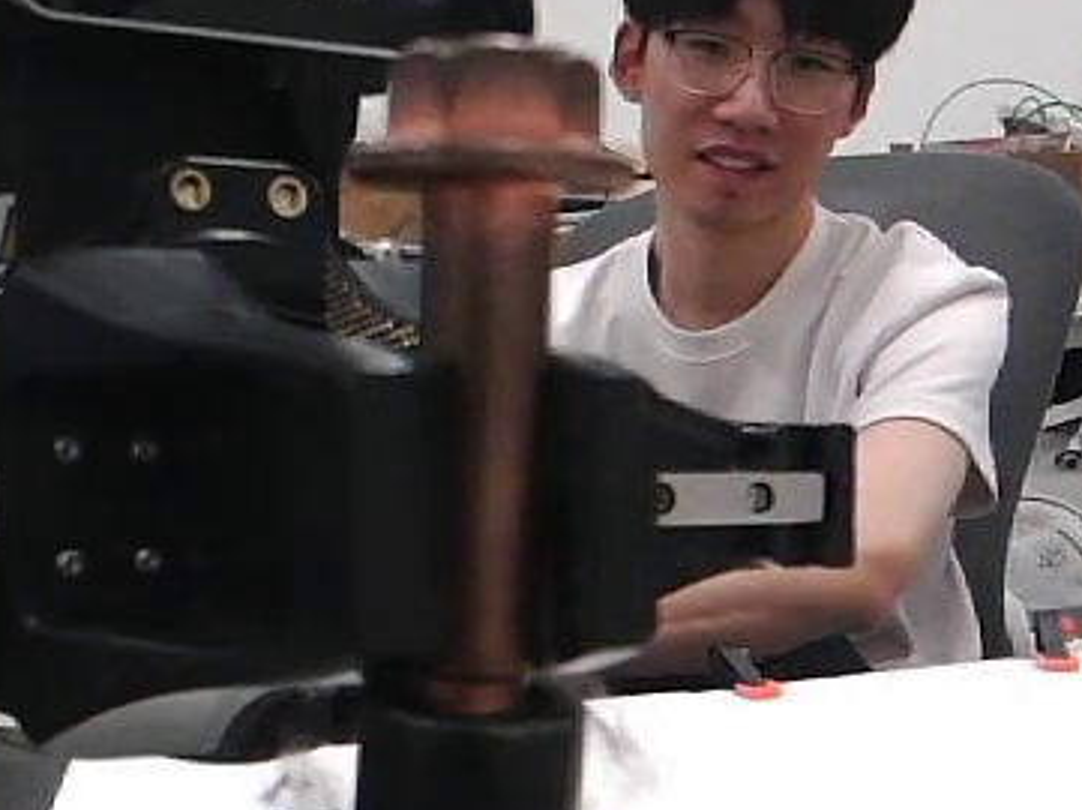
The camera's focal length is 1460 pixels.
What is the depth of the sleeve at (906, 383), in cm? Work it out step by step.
Real size ~ 7.6 cm
Opposite edges: (858, 380), (989, 390)
Size in pixels = sqrt((989 - 858)**2 + (390 - 380)**2) = 131 px
Depth = focal length * real size / size in pixels = 1460 * 7.6 / 131 = 84.7 cm
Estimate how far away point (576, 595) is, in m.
0.10
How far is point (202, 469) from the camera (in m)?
0.13
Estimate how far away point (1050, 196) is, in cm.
112.1
